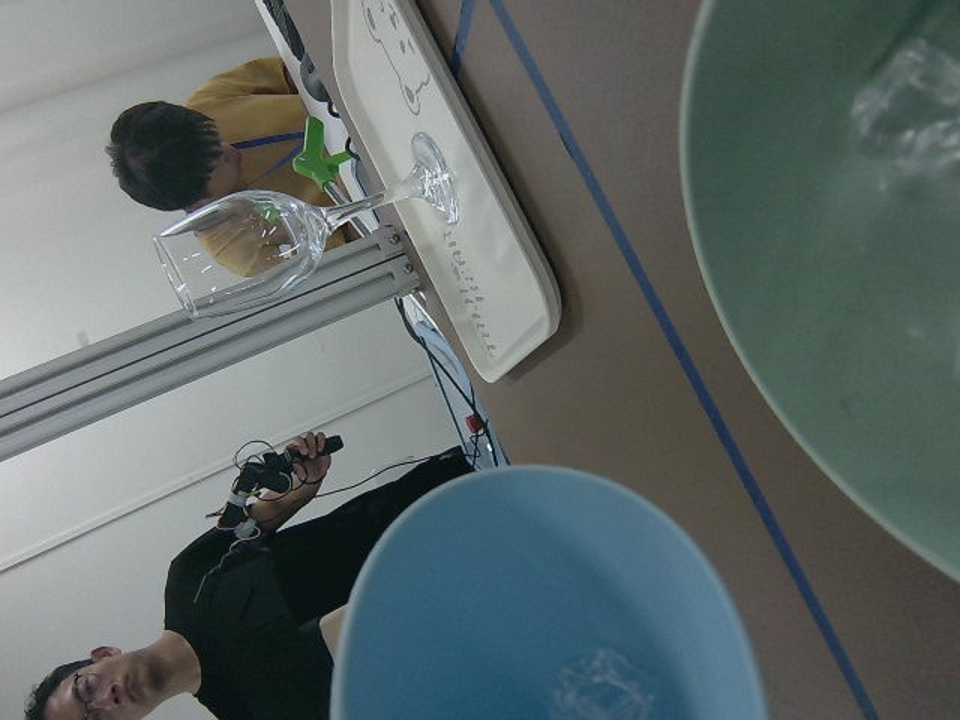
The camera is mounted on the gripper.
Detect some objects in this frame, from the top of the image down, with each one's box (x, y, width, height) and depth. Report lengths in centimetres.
green bowl: [681, 0, 279, 579], 14.9 cm
white tray: [332, 0, 229, 382], 48.9 cm
clear wine glass: [153, 132, 306, 188], 46.3 cm

